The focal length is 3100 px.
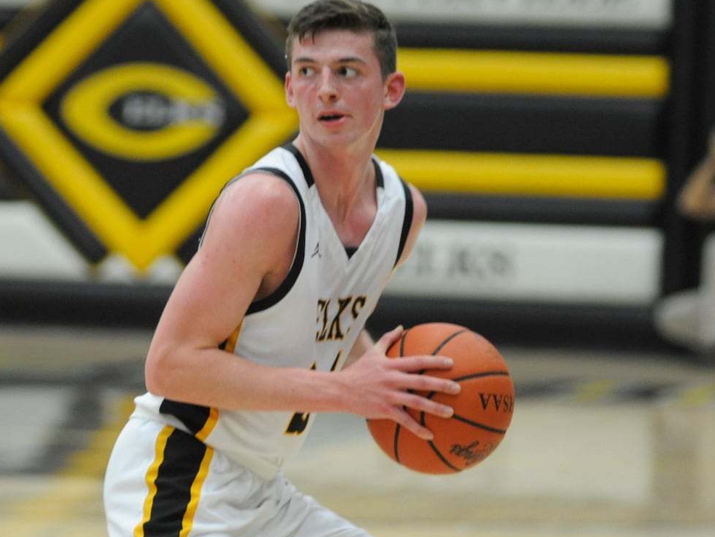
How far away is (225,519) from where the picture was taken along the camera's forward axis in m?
5.65

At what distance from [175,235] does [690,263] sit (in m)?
3.50

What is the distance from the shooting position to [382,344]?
5.87 meters

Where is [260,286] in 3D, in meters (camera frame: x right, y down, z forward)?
(-0.17, 0.03, 5.60)

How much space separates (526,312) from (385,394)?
1487 cm

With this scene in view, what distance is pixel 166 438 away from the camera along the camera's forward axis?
571 cm

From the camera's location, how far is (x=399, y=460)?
604 centimetres

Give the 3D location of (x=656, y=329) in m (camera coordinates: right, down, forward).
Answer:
(1.93, 0.39, 20.03)

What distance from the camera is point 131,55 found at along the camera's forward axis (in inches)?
829

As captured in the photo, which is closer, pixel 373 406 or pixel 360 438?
pixel 373 406

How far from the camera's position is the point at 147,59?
69.0 feet

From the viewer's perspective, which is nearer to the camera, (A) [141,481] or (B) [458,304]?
(A) [141,481]

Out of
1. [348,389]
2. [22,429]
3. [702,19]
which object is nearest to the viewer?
[348,389]

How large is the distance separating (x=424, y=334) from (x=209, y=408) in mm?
571

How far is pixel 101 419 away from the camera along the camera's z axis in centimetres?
1498

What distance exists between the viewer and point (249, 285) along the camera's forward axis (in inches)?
212

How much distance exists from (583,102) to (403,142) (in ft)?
4.07

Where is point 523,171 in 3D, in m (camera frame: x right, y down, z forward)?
(1.08, -0.63, 20.22)

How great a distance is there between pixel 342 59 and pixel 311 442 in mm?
8655

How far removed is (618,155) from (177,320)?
14892mm

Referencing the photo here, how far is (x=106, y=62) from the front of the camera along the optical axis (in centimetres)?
2114

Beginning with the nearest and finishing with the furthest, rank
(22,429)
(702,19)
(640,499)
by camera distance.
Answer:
(640,499) → (22,429) → (702,19)

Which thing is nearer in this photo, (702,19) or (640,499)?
(640,499)
